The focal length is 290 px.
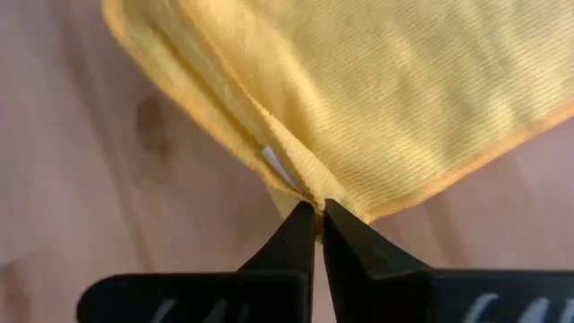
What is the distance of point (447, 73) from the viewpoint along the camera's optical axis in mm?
124

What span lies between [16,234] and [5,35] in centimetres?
11.4

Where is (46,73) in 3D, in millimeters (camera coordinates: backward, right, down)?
(-161, -136, -50)

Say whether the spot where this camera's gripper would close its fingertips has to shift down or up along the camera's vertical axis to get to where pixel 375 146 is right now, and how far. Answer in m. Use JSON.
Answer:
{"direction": "up", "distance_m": 0.025}

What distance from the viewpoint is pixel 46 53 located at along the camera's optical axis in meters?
0.162

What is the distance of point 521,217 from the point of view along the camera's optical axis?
0.123 meters

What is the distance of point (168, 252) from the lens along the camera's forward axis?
0.146 m

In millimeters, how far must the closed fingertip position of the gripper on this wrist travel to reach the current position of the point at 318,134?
35

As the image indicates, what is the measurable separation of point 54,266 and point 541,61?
0.832ft

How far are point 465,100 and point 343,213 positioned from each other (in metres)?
0.077

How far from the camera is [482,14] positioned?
12.4 cm

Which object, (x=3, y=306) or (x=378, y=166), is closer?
(x=378, y=166)

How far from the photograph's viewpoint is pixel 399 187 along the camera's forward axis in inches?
4.71

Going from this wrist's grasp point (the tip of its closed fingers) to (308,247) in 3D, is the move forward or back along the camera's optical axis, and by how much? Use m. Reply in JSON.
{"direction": "back", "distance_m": 0.040}

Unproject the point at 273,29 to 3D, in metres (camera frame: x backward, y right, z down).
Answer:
(-0.134, -0.007, -0.062)

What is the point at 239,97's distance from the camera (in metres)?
0.128

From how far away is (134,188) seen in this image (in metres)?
0.150

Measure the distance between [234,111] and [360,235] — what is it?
80 millimetres

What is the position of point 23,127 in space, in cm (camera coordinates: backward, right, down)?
(-16.2, -14.9, -2.0)

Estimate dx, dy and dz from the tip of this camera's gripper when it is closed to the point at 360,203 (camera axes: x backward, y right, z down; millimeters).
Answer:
(-13, 19, -1)

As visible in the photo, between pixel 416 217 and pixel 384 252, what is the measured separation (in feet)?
0.240

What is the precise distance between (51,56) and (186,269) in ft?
0.462

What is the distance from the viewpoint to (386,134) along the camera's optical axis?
0.124m

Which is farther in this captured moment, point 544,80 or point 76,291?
point 76,291
